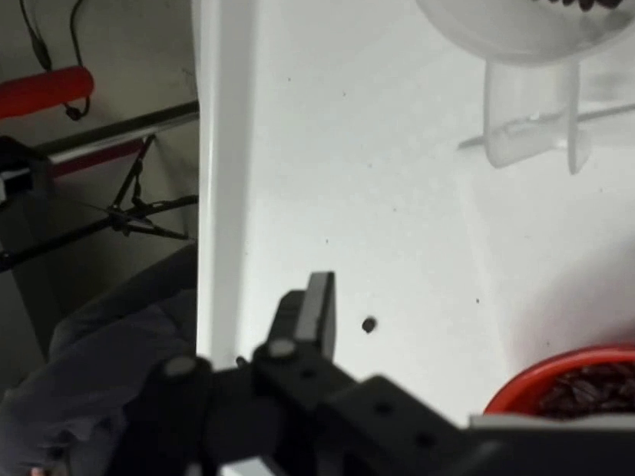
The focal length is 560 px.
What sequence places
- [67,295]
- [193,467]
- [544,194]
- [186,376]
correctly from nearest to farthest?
[193,467] → [186,376] → [544,194] → [67,295]

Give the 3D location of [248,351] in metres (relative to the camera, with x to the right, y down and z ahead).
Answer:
(-0.050, 0.083, 0.423)

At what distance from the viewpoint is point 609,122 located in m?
0.219

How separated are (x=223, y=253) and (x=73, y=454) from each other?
862mm

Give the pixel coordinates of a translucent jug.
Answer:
(475,15)

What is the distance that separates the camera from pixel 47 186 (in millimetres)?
311

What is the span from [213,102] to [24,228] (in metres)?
2.249

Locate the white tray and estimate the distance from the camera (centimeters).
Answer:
[226,146], 33.3 centimeters

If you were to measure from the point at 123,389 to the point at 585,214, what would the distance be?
0.885 metres

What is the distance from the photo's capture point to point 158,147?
166.5 cm

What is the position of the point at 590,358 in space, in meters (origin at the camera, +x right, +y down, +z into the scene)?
(0.103, 0.045, 0.203)

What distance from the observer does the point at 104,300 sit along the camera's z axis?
3.576 feet

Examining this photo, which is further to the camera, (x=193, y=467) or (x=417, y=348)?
(x=417, y=348)

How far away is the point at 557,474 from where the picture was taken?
81 mm

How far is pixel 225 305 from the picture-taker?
399 mm

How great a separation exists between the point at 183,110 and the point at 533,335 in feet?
0.889

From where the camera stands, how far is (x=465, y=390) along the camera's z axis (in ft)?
1.048

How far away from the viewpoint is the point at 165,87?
1.571m

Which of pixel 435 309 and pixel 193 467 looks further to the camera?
pixel 435 309
